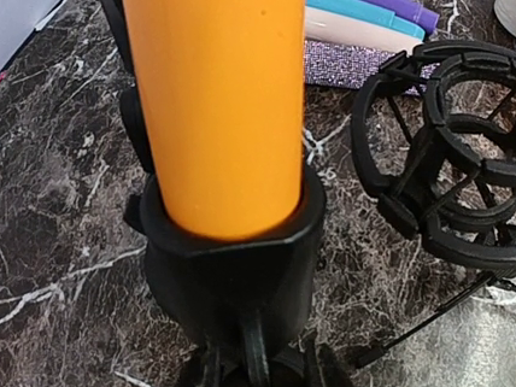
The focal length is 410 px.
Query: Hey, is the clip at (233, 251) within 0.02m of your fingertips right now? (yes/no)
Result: no
